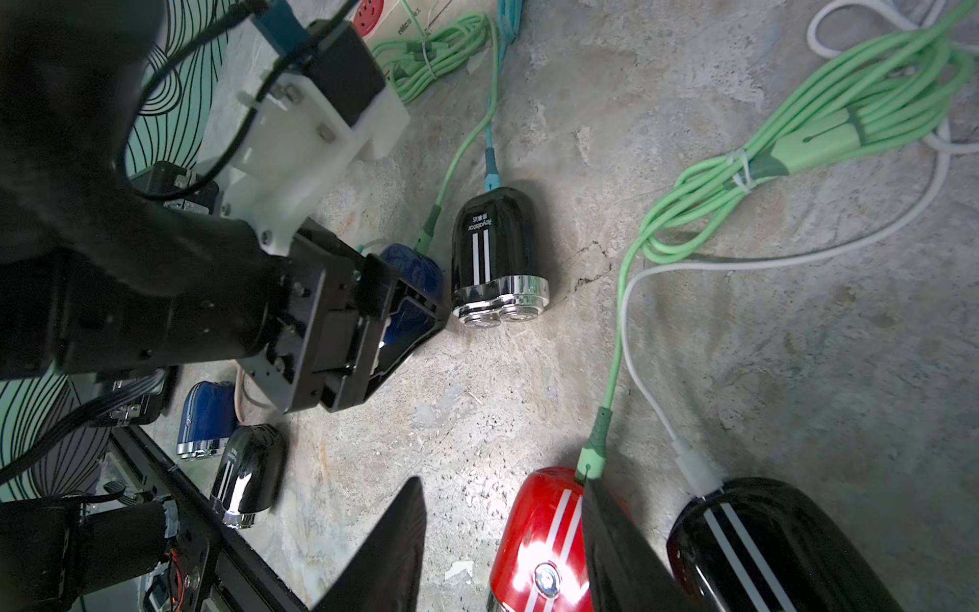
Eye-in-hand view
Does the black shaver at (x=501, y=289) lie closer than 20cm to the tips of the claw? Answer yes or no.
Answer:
yes
